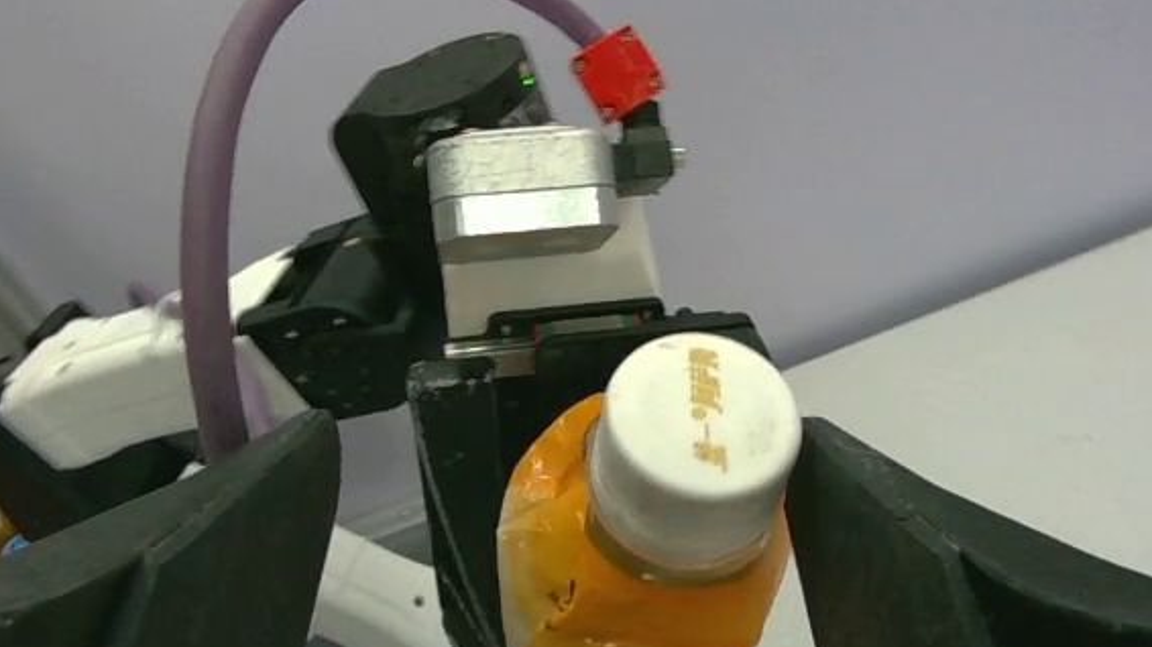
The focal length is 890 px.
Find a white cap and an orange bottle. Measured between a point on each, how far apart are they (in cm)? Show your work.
White cap: pixel (695, 450), depth: about 12.5 cm
Orange bottle: pixel (640, 511), depth: about 12.8 cm
Gap across the image: about 1.2 cm
Depth gap = 12.8 - 12.5 = 0.3 cm
Distance = sqrt(gap across the image^2 + depth gap^2) = sqrt(1.2^2 + 0.3^2) = 1.2 cm
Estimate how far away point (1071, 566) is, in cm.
8.4
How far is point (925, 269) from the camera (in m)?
0.823
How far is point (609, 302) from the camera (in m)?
0.242
